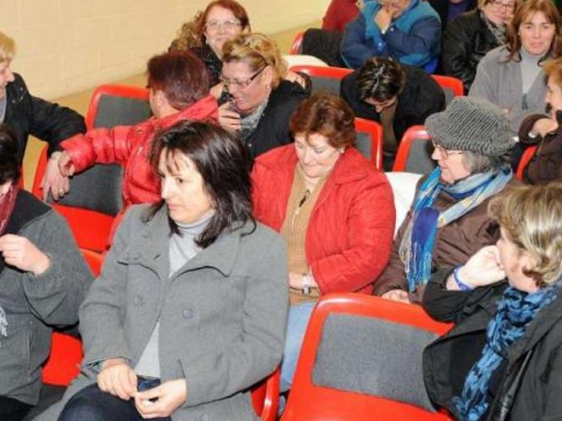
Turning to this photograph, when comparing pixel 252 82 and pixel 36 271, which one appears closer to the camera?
pixel 36 271

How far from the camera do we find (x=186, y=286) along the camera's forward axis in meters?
2.30

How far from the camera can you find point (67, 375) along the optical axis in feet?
8.76

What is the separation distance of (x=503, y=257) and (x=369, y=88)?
7.24 ft

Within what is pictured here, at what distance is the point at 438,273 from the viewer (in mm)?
2448

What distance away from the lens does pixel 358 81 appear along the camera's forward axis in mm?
4245

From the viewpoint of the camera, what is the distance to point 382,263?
3.00 metres

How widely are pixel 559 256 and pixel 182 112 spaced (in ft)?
5.68

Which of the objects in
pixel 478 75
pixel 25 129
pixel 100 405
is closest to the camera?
pixel 100 405

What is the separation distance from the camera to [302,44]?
574cm

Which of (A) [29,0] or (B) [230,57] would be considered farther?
(A) [29,0]

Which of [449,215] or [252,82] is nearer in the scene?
[449,215]

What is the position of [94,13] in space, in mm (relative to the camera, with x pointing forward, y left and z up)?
(6859, 1435, 1525)

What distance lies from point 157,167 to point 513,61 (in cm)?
281

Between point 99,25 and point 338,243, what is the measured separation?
14.8ft

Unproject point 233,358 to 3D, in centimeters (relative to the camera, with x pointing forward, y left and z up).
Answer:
(226, 12, -38)

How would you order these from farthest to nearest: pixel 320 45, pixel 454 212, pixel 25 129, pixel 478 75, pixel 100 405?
1. pixel 320 45
2. pixel 478 75
3. pixel 25 129
4. pixel 454 212
5. pixel 100 405

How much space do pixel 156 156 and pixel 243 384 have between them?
2.11 feet

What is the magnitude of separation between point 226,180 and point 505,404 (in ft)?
2.96

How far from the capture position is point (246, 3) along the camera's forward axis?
892cm

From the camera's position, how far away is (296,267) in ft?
10.1

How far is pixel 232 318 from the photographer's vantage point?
7.63ft

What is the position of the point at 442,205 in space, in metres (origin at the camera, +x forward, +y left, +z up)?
(2.88, -0.53, 0.02)
